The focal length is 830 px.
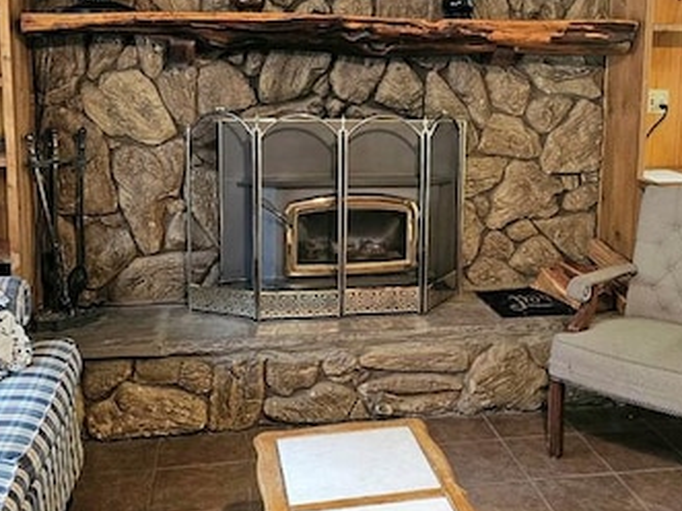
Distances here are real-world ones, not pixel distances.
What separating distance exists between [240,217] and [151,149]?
454 mm

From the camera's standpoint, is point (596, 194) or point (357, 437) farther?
point (596, 194)

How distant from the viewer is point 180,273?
11.4 ft

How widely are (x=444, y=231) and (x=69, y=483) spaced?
171 centimetres

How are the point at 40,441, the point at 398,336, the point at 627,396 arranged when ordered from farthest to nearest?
the point at 398,336, the point at 627,396, the point at 40,441

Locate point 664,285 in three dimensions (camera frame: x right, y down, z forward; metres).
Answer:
(1.21, 0.11, 3.04)

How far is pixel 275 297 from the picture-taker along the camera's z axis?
3272 mm

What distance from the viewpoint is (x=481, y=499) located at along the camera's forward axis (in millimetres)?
2687

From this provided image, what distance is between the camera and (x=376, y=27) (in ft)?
10.0

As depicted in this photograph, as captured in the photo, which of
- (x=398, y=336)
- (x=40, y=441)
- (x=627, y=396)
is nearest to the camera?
(x=40, y=441)

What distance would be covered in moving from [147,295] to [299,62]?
3.72 ft

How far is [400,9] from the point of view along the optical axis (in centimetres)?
337

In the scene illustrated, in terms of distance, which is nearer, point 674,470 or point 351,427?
point 351,427

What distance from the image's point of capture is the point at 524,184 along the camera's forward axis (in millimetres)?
3593

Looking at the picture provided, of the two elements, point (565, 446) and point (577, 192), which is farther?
point (577, 192)

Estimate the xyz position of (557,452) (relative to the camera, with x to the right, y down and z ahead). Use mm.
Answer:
(763, 687, 2931)

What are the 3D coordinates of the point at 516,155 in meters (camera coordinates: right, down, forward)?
(0.77, -0.44, 3.56)

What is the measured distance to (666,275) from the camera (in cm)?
304

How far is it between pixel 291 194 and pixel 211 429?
36.4 inches

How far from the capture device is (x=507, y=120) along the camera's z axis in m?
3.52

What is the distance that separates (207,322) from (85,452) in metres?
0.61

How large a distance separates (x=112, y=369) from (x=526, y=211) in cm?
183

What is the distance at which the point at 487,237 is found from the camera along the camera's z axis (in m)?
3.62
